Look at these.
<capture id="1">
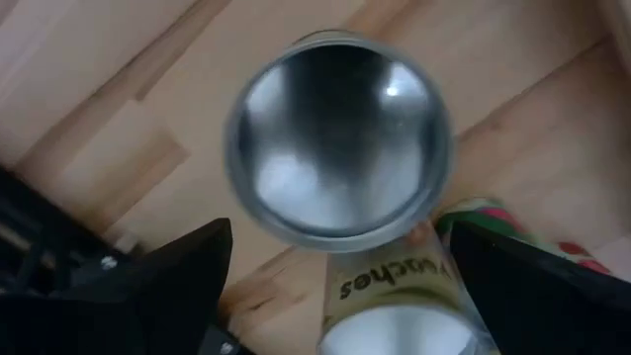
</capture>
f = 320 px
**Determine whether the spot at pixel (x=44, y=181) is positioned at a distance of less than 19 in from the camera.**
Yes.

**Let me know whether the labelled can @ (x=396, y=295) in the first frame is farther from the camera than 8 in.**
No.

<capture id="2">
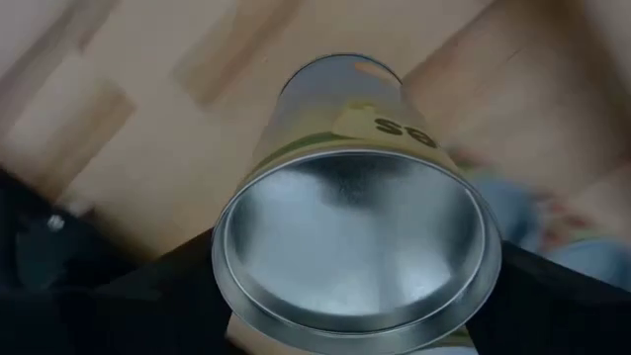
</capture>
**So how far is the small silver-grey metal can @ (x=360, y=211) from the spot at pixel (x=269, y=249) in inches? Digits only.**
1.0

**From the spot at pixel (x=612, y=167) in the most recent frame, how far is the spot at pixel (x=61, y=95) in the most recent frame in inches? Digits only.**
13.7

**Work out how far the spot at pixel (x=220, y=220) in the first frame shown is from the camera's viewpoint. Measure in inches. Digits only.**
4.1

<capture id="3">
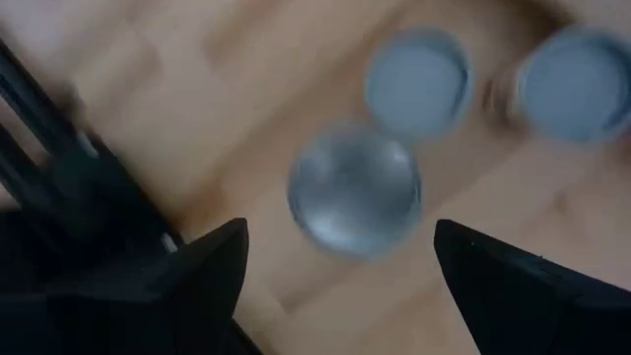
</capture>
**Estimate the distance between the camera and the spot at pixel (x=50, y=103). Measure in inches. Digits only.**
10.6

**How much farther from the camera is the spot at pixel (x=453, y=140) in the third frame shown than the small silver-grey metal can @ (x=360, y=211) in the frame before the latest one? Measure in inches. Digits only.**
6.8

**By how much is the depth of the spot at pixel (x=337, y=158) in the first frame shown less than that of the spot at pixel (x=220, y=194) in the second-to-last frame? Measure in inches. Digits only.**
4.1

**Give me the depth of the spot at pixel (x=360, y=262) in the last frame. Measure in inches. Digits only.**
10.3

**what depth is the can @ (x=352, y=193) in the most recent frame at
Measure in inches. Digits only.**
6.2

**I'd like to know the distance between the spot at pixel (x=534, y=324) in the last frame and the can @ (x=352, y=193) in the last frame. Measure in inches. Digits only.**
3.9

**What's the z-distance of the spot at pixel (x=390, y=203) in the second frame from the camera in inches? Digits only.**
2.8

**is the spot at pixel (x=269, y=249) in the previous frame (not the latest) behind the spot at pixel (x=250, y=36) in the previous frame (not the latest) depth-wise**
No.

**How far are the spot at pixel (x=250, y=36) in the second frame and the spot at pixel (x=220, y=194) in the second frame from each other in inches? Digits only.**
4.0

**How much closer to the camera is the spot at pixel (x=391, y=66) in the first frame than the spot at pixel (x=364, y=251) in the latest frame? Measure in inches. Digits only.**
2.5

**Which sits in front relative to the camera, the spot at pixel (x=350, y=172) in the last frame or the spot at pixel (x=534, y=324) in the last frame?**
spot at pixel (x=534, y=324) in the last frame

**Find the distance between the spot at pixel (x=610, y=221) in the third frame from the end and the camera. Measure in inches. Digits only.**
8.4

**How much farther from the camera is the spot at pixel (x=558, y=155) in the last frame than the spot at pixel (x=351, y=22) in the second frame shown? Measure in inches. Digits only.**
2.3

